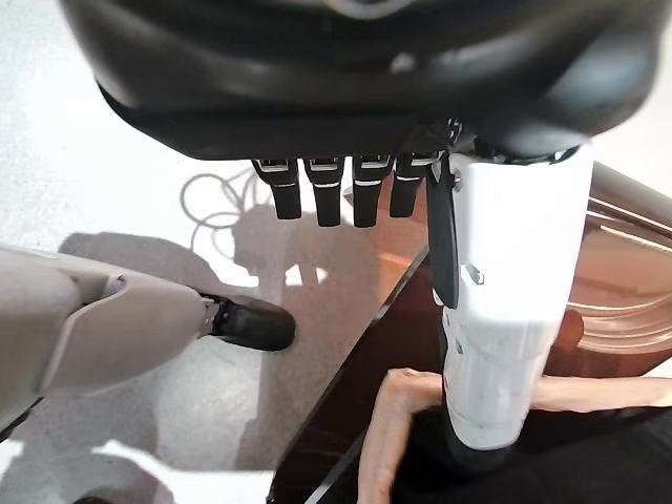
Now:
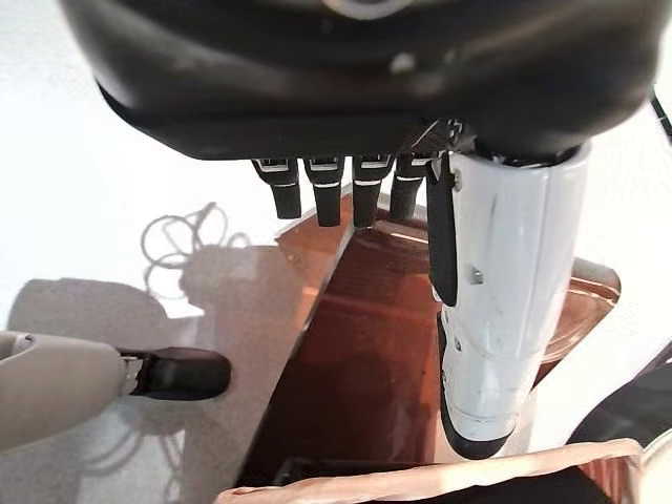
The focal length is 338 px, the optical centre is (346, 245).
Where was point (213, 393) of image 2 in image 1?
[279, 344]
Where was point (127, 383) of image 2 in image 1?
[205, 327]
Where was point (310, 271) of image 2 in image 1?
[378, 232]
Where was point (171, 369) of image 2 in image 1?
[244, 316]
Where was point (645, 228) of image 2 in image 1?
out of view
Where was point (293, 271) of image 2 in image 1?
[361, 231]
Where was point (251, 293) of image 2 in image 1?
[318, 250]
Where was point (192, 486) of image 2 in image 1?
[257, 427]
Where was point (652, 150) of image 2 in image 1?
out of view
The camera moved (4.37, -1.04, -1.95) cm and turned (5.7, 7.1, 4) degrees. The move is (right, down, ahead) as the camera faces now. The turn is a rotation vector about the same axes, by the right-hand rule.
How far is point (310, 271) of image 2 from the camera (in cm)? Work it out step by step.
Match in image 1: (378, 232)
Lens distortion: small
With the camera's turn undone = (378, 232) rotated by (-5.7, -7.1, -4) degrees = (336, 265)
Shift in x = 336 − 310 = 26 px
Pixels from centre = 336 − 346 = -10 px
Depth = (focal length × move right − pixels from centre × move ahead) ÷ shift = (338 × 4.37 − (-10) × (-1.95)) ÷ 26 = (1477.06 − 19.5) ÷ 26 = 1457.56 ÷ 26 = 56.1 cm
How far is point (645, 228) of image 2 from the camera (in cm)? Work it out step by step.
Match in image 1: out of view, so can't triangulate
Estimated depth ≈ 93.4 cm
